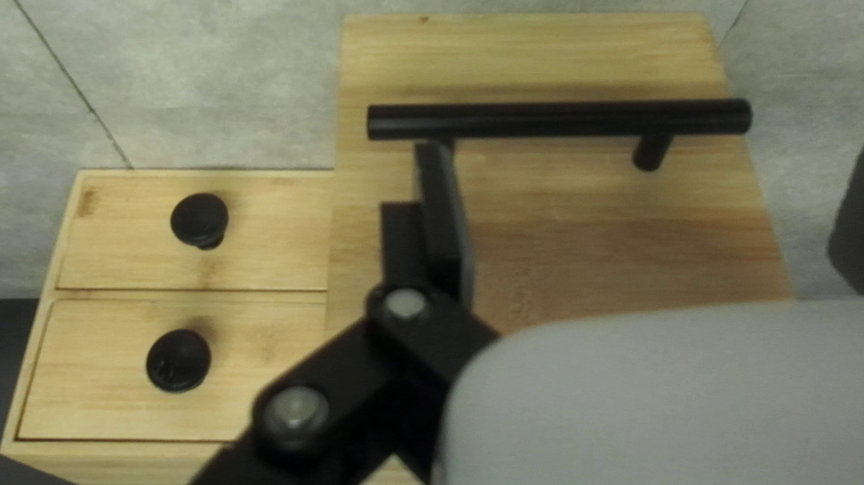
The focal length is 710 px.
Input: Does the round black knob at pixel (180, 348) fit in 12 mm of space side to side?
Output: no
